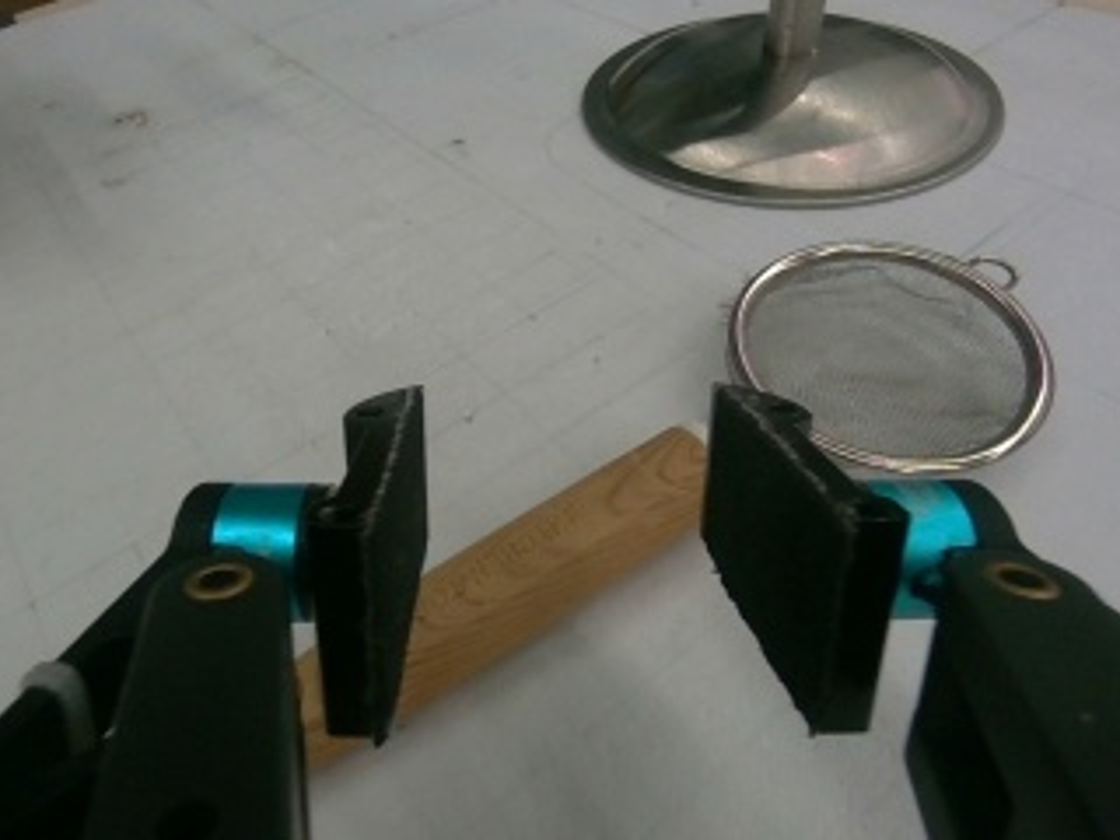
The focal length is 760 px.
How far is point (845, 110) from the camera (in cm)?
25.6
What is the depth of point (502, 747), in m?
0.14
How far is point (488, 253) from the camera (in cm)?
24.0
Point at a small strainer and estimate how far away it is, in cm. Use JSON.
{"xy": [880, 334], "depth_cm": 19.8}
